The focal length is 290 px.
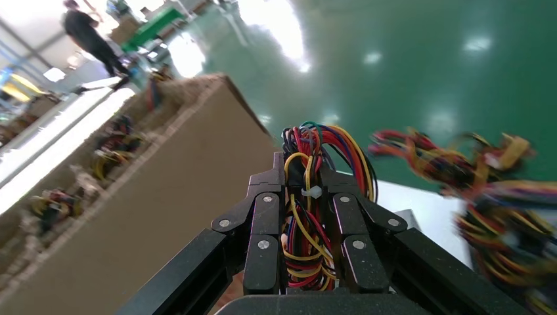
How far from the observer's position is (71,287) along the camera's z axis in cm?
25.8

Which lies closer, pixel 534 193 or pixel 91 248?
pixel 534 193

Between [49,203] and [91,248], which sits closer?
[91,248]

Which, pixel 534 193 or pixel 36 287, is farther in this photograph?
pixel 36 287

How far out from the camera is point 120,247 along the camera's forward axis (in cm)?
28.5

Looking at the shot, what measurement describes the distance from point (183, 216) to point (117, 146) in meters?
0.175

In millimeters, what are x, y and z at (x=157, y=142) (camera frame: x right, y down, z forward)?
(-133, -19, 309)

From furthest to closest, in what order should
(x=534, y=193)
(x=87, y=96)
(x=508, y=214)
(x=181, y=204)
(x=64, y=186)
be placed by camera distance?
(x=87, y=96) → (x=64, y=186) → (x=181, y=204) → (x=508, y=214) → (x=534, y=193)

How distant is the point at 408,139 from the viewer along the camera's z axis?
0.268m

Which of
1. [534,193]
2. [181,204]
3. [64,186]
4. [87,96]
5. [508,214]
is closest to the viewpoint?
[534,193]

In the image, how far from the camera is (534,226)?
0.668 ft

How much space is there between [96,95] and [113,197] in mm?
1148

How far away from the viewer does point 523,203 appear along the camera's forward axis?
0.169 meters

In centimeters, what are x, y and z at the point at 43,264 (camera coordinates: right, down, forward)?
(-20.4, 8.9, 24.3)

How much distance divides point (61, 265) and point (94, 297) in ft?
0.151

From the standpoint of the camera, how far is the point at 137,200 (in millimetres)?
294

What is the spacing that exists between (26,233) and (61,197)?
70 millimetres

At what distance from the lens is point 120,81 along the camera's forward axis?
3.772 feet

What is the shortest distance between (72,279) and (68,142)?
99.4 centimetres

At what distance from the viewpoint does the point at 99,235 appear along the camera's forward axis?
271mm

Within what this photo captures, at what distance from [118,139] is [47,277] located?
0.731 feet

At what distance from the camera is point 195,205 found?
0.340 m

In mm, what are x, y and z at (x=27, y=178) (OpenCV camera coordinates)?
(-872, 63, 979)
